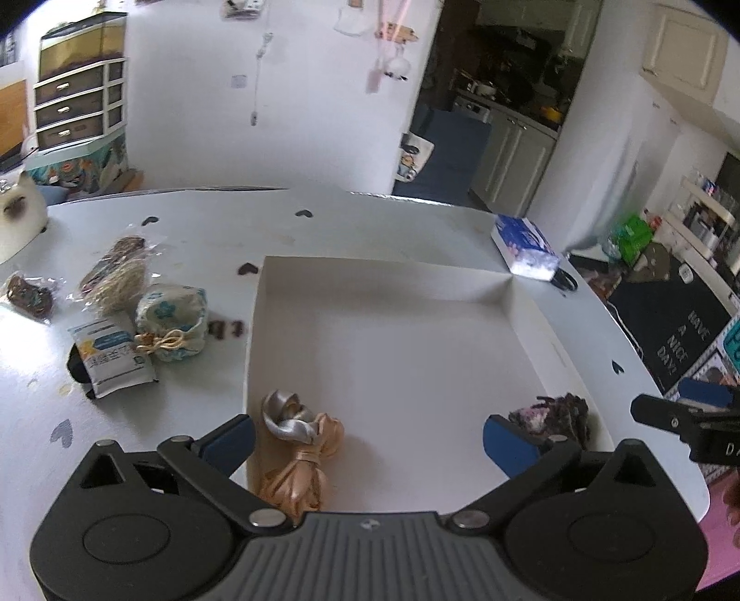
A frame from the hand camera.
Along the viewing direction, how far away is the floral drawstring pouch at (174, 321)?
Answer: The z-distance from the camera to the floral drawstring pouch at (174, 321) is 29.0 cm.
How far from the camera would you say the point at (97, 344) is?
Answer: In this image, the depth of the point at (97, 344) is roughly 24.6 cm.
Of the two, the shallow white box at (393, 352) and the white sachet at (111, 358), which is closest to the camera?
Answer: When the shallow white box at (393, 352) and the white sachet at (111, 358) are compared by distance to the camera, the closer is the white sachet.
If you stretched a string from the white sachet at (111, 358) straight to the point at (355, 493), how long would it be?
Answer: As the crow flies, the white sachet at (111, 358) to the point at (355, 493) is 24.4 cm.
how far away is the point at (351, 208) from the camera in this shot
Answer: The point at (351, 208) lies at roughly 57.2 cm from the camera.
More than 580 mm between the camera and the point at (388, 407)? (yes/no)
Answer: no
